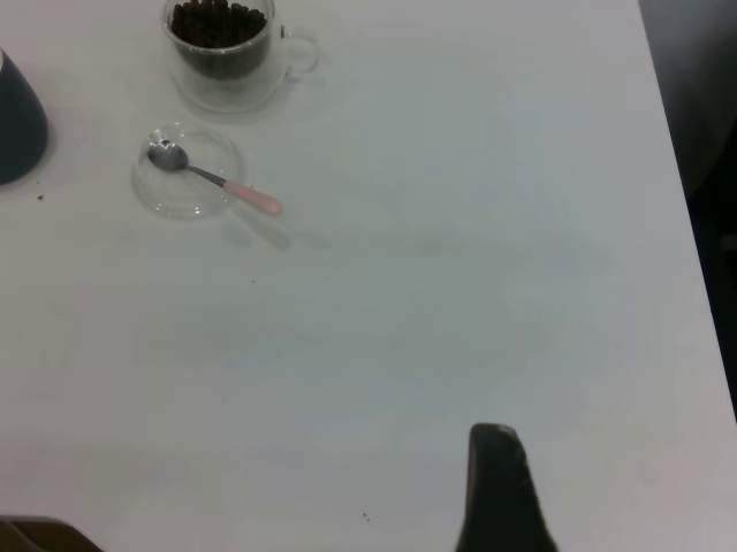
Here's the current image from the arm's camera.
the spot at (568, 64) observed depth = 616mm
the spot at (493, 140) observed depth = 575mm
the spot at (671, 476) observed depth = 453mm
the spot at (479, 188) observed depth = 552mm
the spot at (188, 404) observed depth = 464mm
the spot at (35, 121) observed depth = 545mm
